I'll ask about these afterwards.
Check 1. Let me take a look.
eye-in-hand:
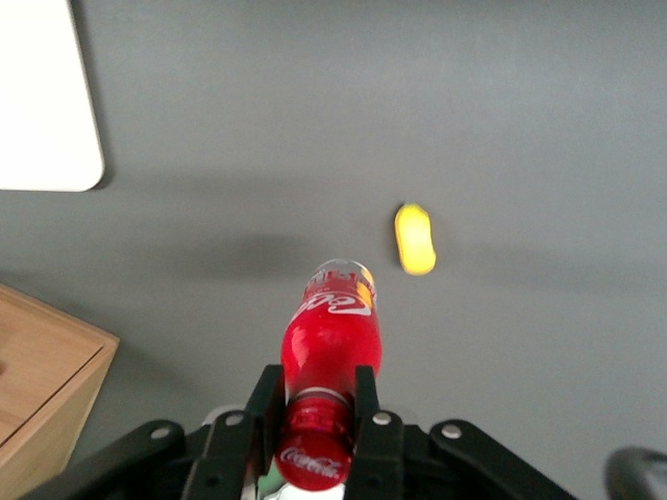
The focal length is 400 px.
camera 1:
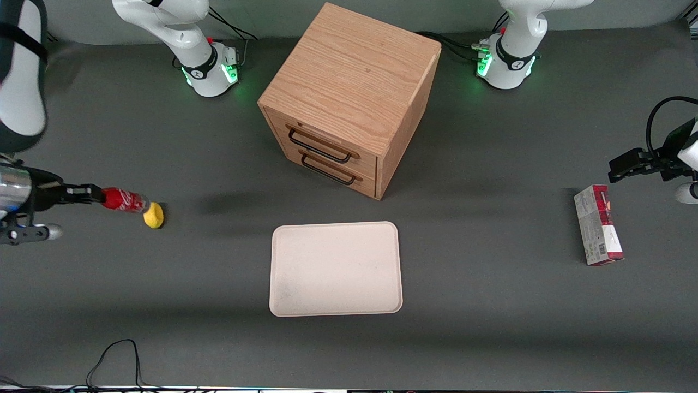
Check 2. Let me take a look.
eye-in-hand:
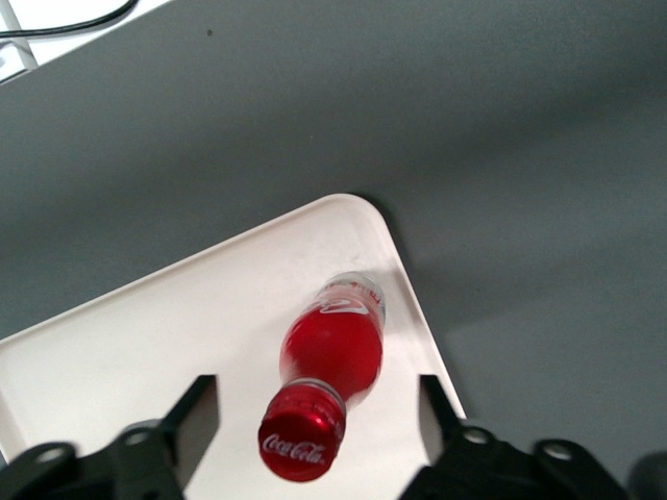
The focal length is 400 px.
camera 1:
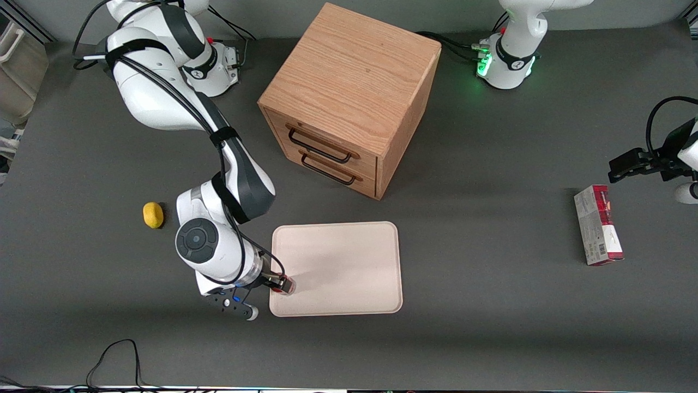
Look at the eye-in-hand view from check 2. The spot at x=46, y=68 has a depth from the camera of 307 millimeters.
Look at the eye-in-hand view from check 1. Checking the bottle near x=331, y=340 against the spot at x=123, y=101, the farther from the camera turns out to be the spot at x=123, y=101.
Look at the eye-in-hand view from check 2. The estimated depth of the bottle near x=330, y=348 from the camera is 177 millimeters.
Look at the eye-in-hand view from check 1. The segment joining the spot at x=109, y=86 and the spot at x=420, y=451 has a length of 510 millimeters.
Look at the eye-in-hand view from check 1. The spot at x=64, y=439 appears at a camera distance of 550 millimeters.
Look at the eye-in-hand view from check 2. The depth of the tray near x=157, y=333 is 320 millimeters.
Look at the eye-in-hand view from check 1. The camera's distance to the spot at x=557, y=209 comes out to 498 millimeters.
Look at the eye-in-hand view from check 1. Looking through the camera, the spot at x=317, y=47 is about 434 millimeters away.
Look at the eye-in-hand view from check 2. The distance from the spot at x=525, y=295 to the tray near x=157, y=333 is 284 millimeters.
